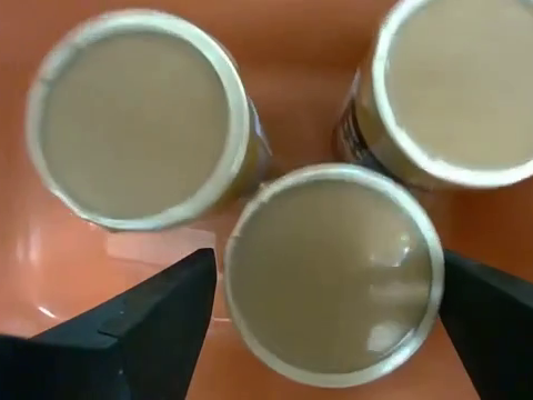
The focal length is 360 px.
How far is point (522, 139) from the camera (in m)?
0.09
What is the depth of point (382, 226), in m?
0.09
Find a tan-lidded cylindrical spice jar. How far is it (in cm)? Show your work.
Position in the image: (332, 273)
Opposite edges: (224, 275), (443, 275)
Span in pixels = 443 − 224 = 219 px
True span ≈ 5.8 cm
Depth = focal length × true span ÷ span in pixels = 360 × 5.8 ÷ 219 = 9.5 cm
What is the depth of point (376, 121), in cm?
9.9
